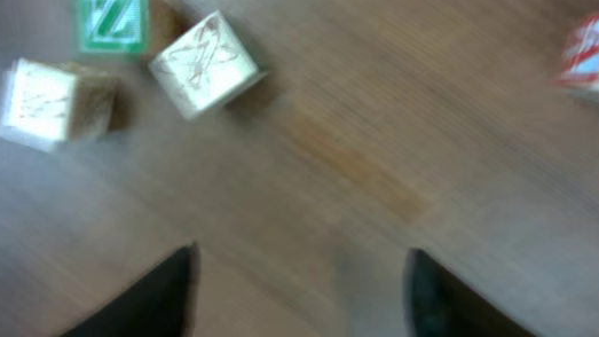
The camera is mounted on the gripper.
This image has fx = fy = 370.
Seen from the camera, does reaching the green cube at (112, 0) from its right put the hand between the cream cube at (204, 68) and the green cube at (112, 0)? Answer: yes
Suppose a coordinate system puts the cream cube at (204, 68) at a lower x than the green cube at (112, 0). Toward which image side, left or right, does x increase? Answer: left
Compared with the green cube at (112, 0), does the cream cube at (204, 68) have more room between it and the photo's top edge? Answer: yes
